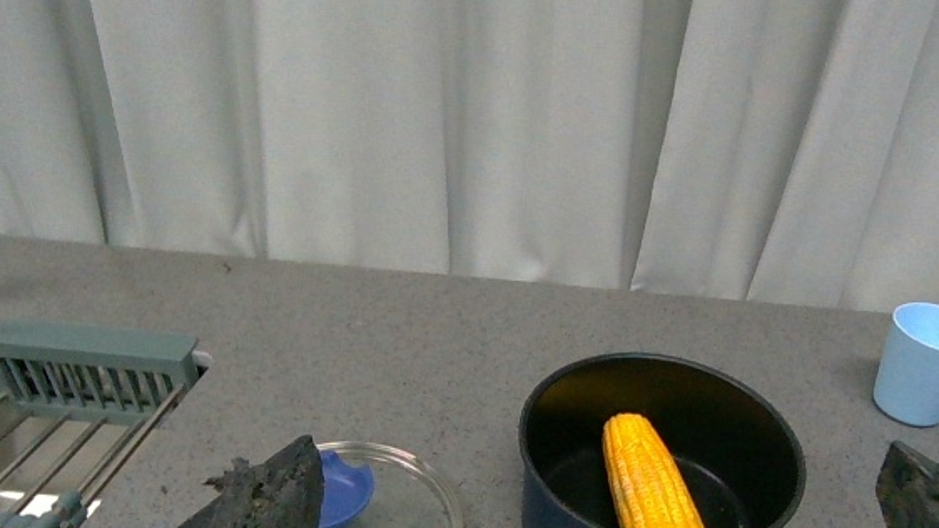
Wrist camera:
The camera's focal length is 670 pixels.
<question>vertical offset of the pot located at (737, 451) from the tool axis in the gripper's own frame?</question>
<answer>You'd move 22.8cm down.</answer>
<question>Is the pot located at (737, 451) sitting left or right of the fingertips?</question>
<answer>Hmm, right.</answer>
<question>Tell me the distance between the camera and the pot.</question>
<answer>The depth is 45.5cm.</answer>
